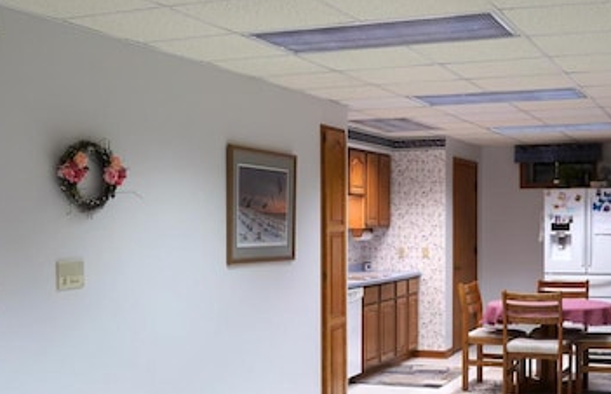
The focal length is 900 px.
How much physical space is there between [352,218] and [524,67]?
3.87 metres

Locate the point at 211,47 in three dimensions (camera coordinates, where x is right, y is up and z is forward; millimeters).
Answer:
(-461, 728, 4503)

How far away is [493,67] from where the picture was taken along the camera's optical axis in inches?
198

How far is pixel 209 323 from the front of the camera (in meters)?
4.91

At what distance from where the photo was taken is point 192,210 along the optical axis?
15.7ft

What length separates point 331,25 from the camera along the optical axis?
159 inches

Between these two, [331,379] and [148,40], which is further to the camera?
[331,379]

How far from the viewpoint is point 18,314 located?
11.9 feet

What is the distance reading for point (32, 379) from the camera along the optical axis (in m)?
3.69

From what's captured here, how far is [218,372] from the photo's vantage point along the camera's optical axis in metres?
4.98

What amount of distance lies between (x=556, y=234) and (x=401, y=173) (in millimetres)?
1826

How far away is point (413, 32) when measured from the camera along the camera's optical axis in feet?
13.8

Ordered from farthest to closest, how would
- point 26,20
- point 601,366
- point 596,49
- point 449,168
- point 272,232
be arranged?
1. point 449,168
2. point 601,366
3. point 272,232
4. point 596,49
5. point 26,20

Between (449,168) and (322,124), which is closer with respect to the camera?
(322,124)

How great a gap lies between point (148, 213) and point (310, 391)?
7.31 feet

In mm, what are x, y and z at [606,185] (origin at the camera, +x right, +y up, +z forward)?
(3203, 118, 9625)

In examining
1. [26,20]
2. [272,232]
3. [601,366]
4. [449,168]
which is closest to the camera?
[26,20]

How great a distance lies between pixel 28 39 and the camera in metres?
3.76

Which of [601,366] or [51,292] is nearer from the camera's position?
[51,292]

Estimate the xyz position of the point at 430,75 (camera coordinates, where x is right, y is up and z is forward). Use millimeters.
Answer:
(729, 701, 5311)

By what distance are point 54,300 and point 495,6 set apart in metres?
2.20

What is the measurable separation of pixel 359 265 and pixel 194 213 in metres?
4.91

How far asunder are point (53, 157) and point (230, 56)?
4.09 feet
